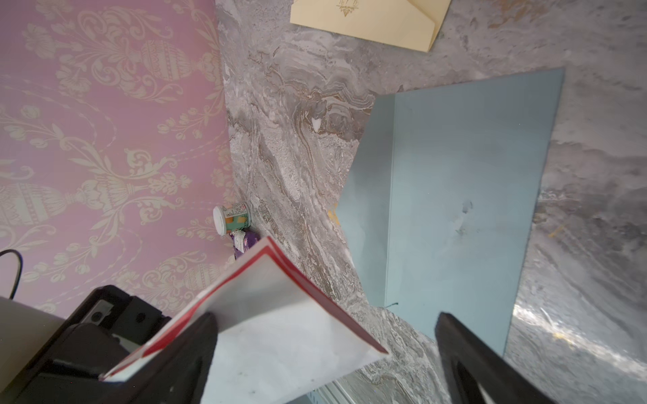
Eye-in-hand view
Looking through the camera, the envelope at (398, 23) is about twenty centimetres away.
The width of the paper at (436, 205) is seventeen centimetres.
The distance separating the paper at (436, 205) and the envelope at (398, 23) is roughly fifteen centimetres.
